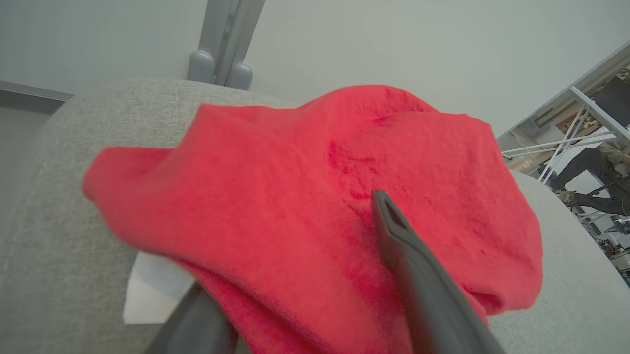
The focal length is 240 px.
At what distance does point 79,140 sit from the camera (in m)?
0.145

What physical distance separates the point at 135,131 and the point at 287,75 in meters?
0.420

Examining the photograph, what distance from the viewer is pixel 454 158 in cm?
14.8

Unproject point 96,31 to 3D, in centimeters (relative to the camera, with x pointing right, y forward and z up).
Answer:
(-35.0, 35.9, 26.3)

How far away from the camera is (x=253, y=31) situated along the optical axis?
0.422m

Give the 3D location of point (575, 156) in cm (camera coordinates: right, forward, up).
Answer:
(213.4, 186.6, 32.4)

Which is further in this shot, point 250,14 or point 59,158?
point 250,14

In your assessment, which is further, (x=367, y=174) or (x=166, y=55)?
(x=166, y=55)

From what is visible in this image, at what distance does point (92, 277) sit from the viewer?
0.321 ft

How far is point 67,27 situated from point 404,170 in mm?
543

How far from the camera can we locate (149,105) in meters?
0.167

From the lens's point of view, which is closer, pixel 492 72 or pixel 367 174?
pixel 367 174

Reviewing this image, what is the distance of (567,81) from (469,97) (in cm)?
34.5

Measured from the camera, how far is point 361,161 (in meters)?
0.138

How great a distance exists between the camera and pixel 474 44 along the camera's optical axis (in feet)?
1.760

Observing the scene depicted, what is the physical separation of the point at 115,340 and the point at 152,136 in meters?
0.113

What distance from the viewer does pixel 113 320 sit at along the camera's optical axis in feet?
0.296
